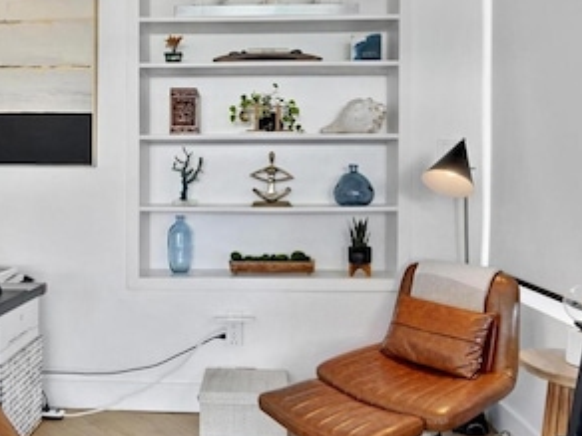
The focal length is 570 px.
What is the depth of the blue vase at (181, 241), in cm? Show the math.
Edge pixels: (180, 214), (180, 274)
Real size ~ 32.5 cm
Size in the image = 274 - 214 = 60 px
Distance from the camera = focal length * real size / size in the image = 570 * 32.5 / 60 = 308.8 cm
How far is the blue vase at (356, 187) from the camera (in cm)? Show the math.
Edge pixels: (353, 163), (353, 206)
Real size ~ 22.8 cm
Size in the image = 206 - 163 = 43 px
Distance from the camera = focal length * real size / size in the image = 570 * 22.8 / 43 = 302.2 cm
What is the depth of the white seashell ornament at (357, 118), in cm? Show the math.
Edge pixels: (322, 127), (384, 127)
Real size ~ 32.4 cm
Size in the image = 384 - 322 = 62 px
Distance from the camera = focal length * real size / size in the image = 570 * 32.4 / 62 = 297.9 cm
